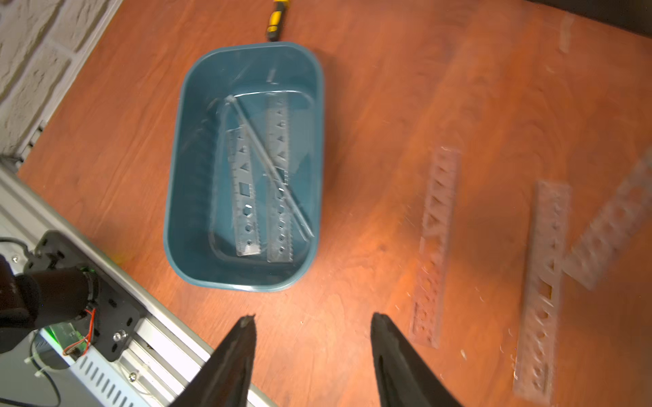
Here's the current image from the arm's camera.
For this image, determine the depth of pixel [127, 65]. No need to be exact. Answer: 36 cm
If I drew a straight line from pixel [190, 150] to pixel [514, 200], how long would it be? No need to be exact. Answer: 38 cm
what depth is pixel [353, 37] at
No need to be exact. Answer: 31 cm
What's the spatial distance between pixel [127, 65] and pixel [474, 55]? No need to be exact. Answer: 50 cm
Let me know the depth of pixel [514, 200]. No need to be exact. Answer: 25 cm
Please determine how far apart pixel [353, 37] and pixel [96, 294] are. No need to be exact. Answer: 46 cm
